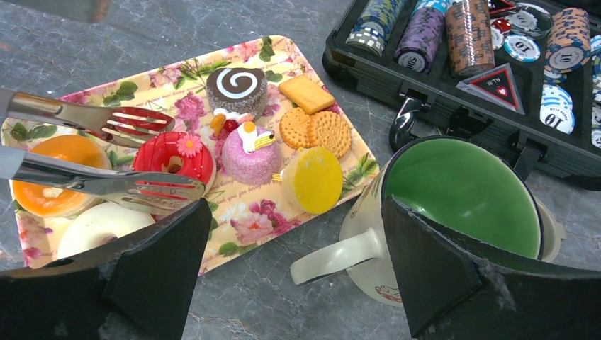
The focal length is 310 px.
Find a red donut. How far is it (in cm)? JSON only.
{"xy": [173, 154], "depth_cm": 26.0}
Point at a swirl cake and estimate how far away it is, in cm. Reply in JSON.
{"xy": [237, 85], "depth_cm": 29.0}
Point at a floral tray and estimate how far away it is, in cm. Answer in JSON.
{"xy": [166, 90], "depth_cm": 32.1}
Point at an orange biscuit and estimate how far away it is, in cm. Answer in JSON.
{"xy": [299, 88], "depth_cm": 32.1}
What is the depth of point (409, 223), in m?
0.114
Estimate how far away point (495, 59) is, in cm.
32.7
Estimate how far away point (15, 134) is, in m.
0.275
